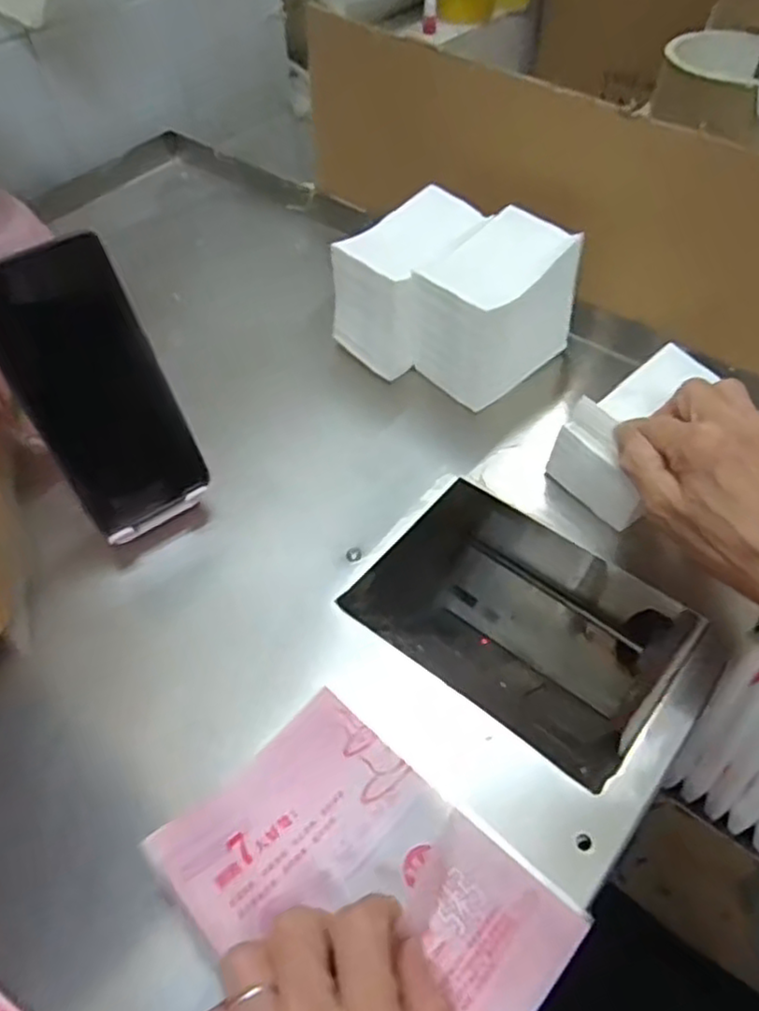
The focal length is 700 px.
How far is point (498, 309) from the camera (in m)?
0.458
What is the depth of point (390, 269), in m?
0.491
